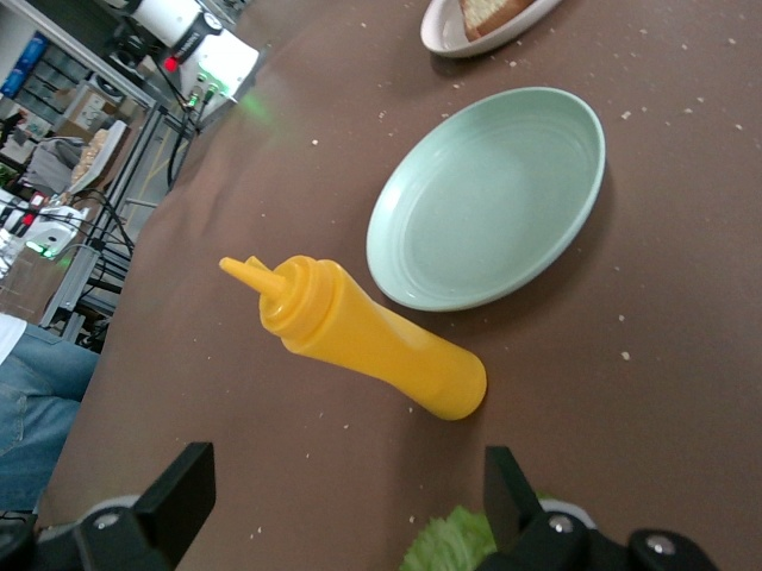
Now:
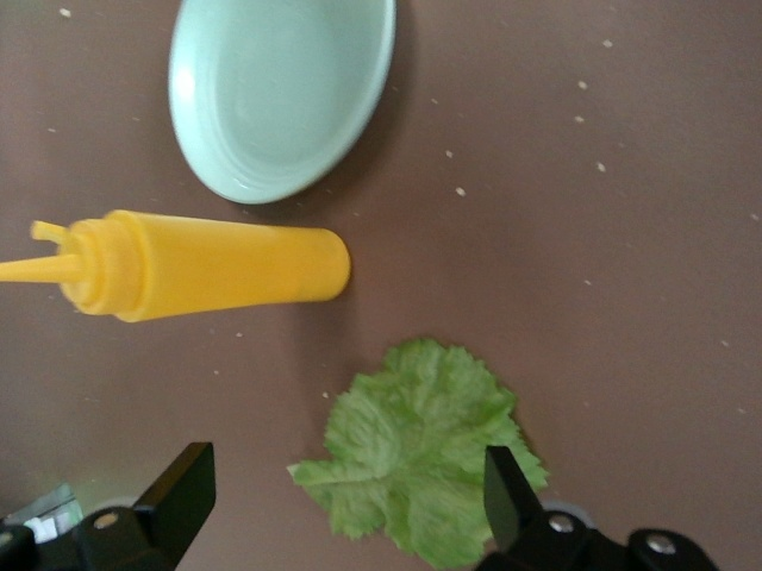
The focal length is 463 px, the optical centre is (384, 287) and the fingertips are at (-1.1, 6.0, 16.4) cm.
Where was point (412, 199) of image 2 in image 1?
[569, 349]
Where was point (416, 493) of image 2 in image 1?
out of view
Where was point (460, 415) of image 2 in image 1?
out of view
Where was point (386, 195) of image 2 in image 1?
[542, 339]
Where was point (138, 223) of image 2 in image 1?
[341, 274]
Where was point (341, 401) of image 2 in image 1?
[434, 526]
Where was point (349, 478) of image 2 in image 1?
out of view
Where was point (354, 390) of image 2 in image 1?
[451, 521]
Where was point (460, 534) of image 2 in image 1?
out of view
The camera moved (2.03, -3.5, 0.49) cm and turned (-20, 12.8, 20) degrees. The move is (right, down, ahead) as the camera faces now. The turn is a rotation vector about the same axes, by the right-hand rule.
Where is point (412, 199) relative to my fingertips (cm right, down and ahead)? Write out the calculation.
In image 1: (569, 349)
Lens distortion: small
Corrected for the turn = (569, 349) rotated by (20, -12.8, -20) degrees = (444, 141)
Disparity in y = 141 - 199 = -58 px
Pixels from centre = 141 - 287 = -146 px
Depth = (focal length * move down - pixels from centre * move ahead) / disparity = (463 * (-3.5) - (-146) * 0.49) / (-58) = (-1620.5 - (-71.54)) / (-58) = -1548.96 / (-58) = 26.7 cm
Right of the camera = (x - centre x) * depth / focal length = (412 - 384) * 26.7 / 463 = 1.6 cm
Down from the camera = (y - centre y) * depth / focal length = (199 - 287) * 26.7 / 463 = -5.1 cm
From the fingertips = (right, down, depth) - fingertips = (1.6, -5.1, 26.7) - (-1.1, 6.0, 16.4) = (2.7, -11.1, 10.3) cm
Between the fingers? no
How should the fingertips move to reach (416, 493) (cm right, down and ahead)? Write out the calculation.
In image 1: out of view, so can't triangulate
Depth by eye: about 25.9 cm
Right of the camera = (x - centre x) * depth / focal length = (416 - 384) * 25.9 / 463 = 1.8 cm
Down from the camera = (y - centre y) * depth / focal length = (493 - 287) * 25.9 / 463 = 11.5 cm
From the fingertips = (right, down, depth) - fingertips = (1.8, 11.5, 25.9) - (-1.1, 6.0, 16.4) = (2.9, 5.5, 9.5) cm
Between the fingers? no
